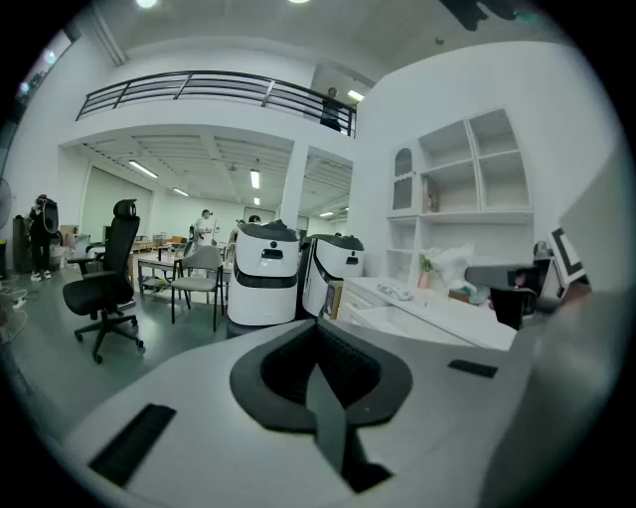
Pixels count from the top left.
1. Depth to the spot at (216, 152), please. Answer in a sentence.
The camera is separated from the spot at (216, 152) by 7.2 feet.
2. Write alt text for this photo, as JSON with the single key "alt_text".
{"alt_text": "Fisheye view of a bright white room with an office chair, white rounded machines, shelves and a railed balcony above"}
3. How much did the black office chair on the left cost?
Can't tell from the photo
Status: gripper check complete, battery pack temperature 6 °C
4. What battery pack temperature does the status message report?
6 °C
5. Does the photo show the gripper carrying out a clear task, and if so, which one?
No clear task is visible
